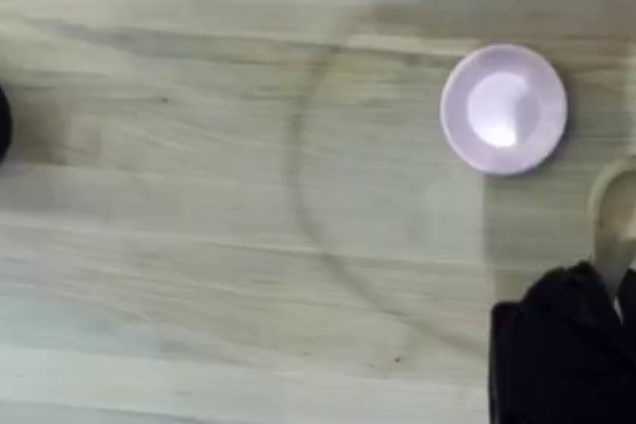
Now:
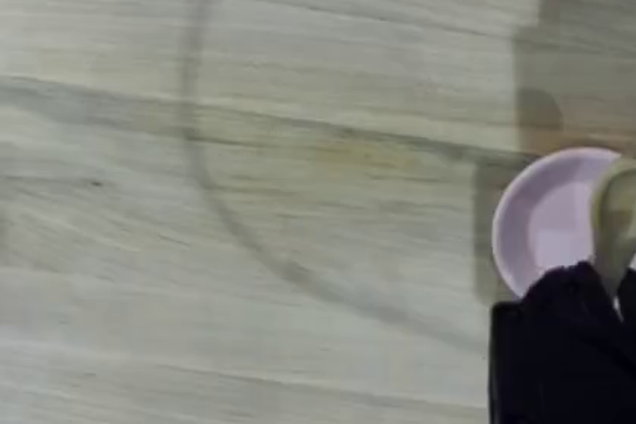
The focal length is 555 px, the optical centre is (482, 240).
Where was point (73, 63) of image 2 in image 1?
[153, 13]
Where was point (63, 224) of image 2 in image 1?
[139, 133]
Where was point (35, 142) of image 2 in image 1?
[124, 72]
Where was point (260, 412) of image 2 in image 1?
[279, 279]
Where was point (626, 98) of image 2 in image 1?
[526, 11]
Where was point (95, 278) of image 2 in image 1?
[160, 174]
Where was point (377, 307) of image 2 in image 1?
[364, 183]
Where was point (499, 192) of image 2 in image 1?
[443, 85]
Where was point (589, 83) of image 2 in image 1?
[500, 2]
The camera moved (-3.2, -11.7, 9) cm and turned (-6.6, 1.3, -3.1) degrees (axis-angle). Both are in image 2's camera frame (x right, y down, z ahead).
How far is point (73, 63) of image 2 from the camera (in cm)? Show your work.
Match in image 1: (153, 13)
Lens distortion: small
With the camera's turn undone = (153, 13) rotated by (6.6, -1.3, 3.1) degrees = (131, -89)
Disparity in y = -89 - 63 = -152 px
Pixels from centre = -89 - 240 = -329 px
Depth = (focal length × move down - pixels from centre × move ahead) / disparity = (555 × (-11.7) - (-329) × 9) / (-152) = (-6493.5 - (-2961)) / (-152) = -3532.5 / (-152) = 23.2 cm
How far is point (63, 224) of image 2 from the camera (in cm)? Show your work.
Match in image 1: (139, 133)
Lens distortion: small
With the camera's turn undone = (139, 133) rotated by (6.6, -1.3, 3.1) degrees = (118, 43)
Disparity in y = 43 - 224 = -181 px
Pixels from centre = 43 - 240 = -197 px
Depth = (focal length × move down - pixels from centre × move ahead) / disparity = (555 × (-11.7) - (-197) × 9) / (-181) = (-6493.5 - (-1773)) / (-181) = -4720.5 / (-181) = 26.1 cm
